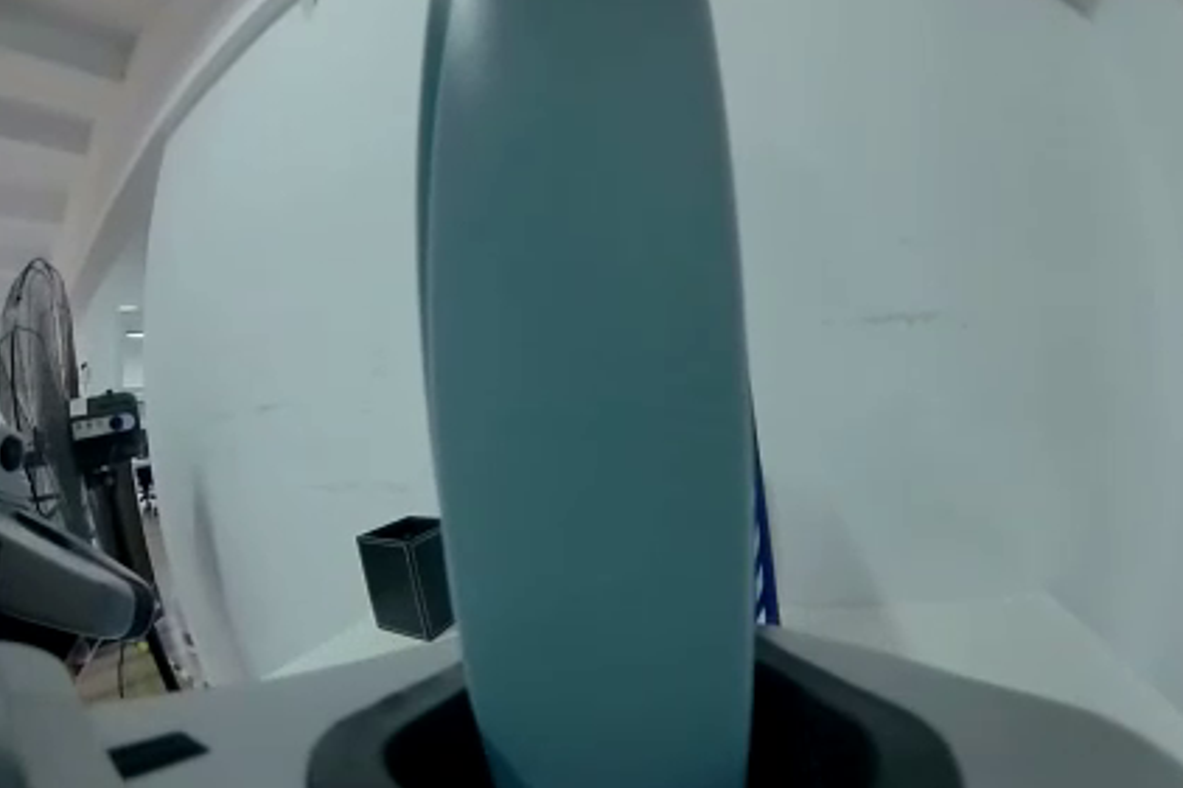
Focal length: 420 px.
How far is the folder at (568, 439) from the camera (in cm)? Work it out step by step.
True size ≈ 4.8 cm
Endpoints: (432, 450), (751, 425)
Apparent size = sqrt((751 - 432)^2 + (450 - 425)^2) = 320 px
Distance = focal length * true size / apparent size = 420 * 4.8 / 320 = 6.3 cm
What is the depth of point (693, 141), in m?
0.064
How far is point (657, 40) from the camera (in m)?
0.064
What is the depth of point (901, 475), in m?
0.381
